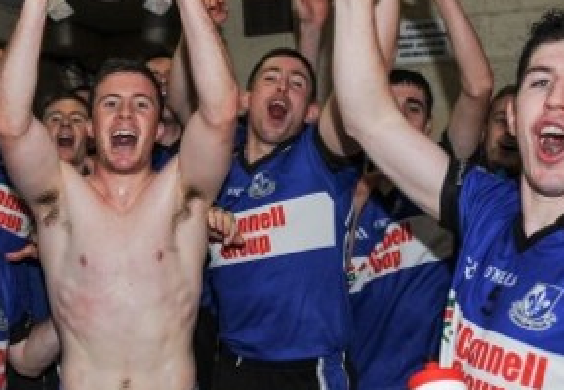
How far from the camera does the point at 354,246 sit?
407cm

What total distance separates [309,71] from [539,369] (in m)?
2.21

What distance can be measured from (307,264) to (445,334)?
137 cm

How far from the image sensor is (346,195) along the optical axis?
363 centimetres

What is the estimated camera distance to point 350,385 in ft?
11.9

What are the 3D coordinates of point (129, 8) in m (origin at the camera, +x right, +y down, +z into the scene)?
(-1.20, -1.47, 7.27)

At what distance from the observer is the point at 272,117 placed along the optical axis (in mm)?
3796

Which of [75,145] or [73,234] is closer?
[73,234]

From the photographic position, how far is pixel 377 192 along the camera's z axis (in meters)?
4.05

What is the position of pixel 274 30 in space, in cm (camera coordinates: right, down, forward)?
(-7, -127, 726)

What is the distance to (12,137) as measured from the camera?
9.24ft

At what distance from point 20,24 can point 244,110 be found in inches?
59.1

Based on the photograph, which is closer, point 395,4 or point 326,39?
point 395,4

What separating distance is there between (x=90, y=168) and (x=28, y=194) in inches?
22.6

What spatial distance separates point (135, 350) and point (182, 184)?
56cm

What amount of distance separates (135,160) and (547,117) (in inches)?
57.4

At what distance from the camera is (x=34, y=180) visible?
2.94 metres

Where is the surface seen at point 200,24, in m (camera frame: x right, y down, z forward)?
(-0.25, -0.52, 2.83)

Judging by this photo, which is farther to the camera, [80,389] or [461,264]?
[80,389]

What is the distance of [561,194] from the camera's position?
2065mm

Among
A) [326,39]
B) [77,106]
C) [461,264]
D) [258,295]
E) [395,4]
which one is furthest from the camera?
[326,39]

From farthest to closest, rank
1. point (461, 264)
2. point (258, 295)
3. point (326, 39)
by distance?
point (326, 39)
point (258, 295)
point (461, 264)

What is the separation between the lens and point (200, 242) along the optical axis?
3062mm
